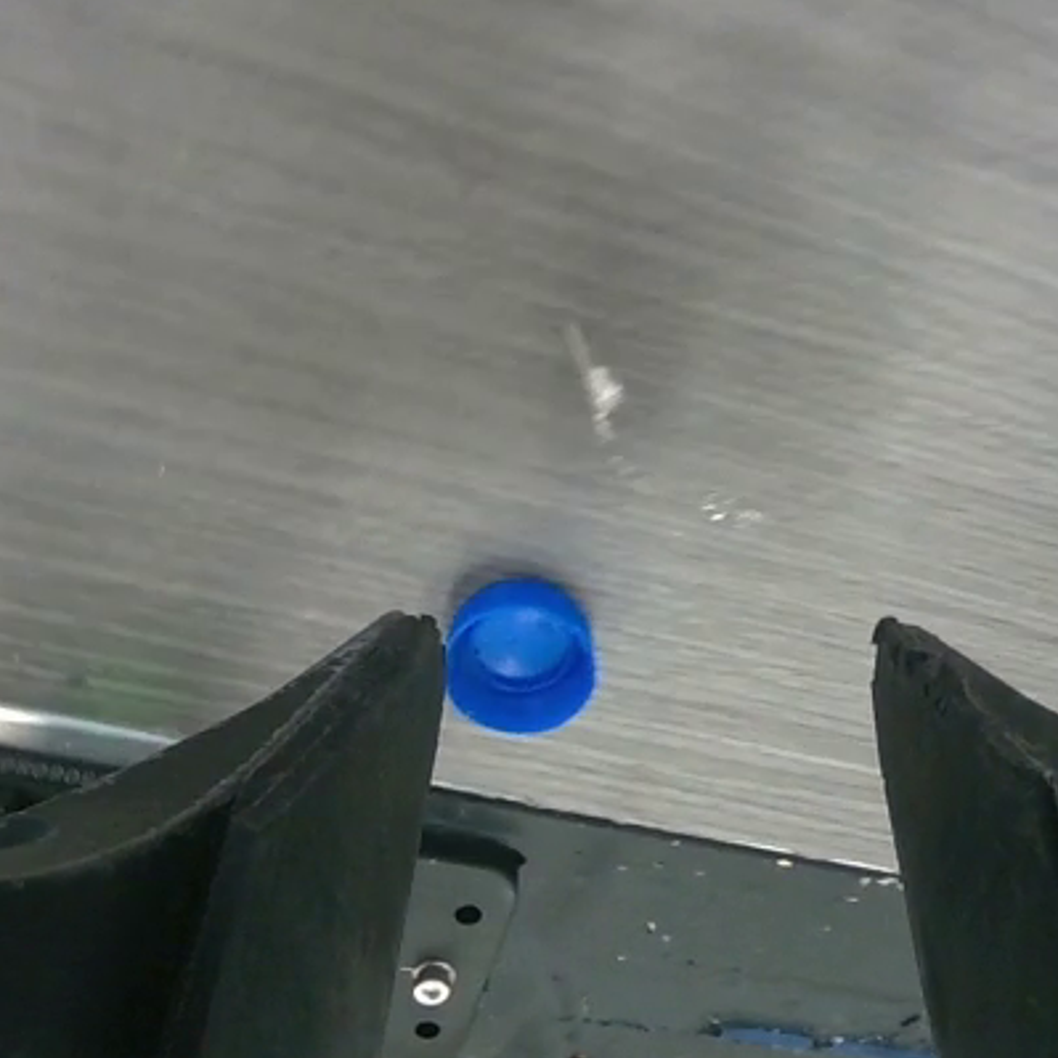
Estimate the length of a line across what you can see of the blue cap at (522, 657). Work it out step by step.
Physical size ≈ 3.4 cm
Edges: (522, 576), (522, 735)
Apparent size = 735 - 576 = 159 px
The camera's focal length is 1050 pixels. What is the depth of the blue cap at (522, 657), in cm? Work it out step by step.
Distance = focal length * physical size / apparent size = 1050 * 3.4 / 159 = 22.5 cm
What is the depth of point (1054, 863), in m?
0.082
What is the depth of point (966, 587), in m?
0.223
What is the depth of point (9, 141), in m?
0.165
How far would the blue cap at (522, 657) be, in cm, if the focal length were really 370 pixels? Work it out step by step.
Distance = focal length * physical size / apparent size = 370 * 3.4 / 159 = 7.9 cm
